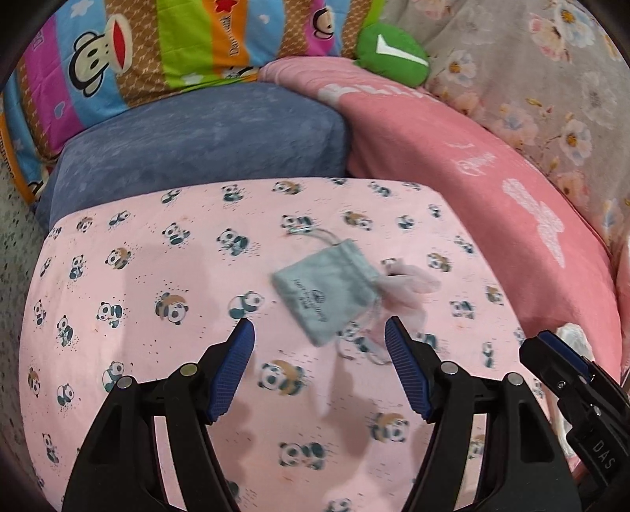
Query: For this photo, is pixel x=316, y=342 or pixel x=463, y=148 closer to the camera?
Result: Checking pixel x=316, y=342 against pixel x=463, y=148, the one with less depth is pixel x=316, y=342.
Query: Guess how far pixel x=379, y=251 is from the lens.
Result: The estimated depth of pixel x=379, y=251 from the camera is 0.267m.
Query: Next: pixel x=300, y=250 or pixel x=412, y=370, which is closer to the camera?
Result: Between pixel x=300, y=250 and pixel x=412, y=370, the one that comes first in depth is pixel x=412, y=370.
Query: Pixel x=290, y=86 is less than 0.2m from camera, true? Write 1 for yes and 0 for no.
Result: 0
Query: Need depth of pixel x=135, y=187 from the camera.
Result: The camera's distance to pixel x=135, y=187 comes out to 0.285m.
